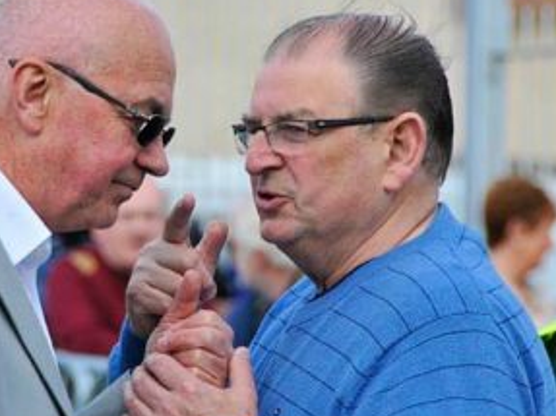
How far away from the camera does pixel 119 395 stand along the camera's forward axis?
636 cm

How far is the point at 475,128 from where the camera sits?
13.7 meters

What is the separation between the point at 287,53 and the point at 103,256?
8.71 meters

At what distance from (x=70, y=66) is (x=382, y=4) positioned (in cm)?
118

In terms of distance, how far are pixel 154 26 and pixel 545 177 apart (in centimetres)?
897

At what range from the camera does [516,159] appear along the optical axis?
48.0 ft

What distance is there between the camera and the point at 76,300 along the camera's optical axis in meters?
14.5

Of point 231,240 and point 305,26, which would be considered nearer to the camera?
point 305,26

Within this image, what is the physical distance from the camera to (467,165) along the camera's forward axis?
538 inches

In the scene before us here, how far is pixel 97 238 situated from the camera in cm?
1477

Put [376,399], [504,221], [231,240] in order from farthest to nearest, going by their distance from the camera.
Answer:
[231,240]
[504,221]
[376,399]

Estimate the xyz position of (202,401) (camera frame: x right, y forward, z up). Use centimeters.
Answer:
(-11, 574, -29)

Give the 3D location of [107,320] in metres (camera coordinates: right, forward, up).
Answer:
(-0.63, 14.44, -0.42)

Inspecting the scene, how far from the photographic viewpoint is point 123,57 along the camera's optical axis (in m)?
5.72

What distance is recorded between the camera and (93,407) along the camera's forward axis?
6.37m

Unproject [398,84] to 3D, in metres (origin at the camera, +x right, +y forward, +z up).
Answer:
(0.18, 5.85, 0.19)

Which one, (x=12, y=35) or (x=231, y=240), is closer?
(x=12, y=35)

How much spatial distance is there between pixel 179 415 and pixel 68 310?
867 centimetres

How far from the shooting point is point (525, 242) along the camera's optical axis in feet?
41.5

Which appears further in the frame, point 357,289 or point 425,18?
point 425,18

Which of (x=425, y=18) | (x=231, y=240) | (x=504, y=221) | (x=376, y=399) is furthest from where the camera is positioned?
(x=425, y=18)

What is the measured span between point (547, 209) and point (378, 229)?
6853mm

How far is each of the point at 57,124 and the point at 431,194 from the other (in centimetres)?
64
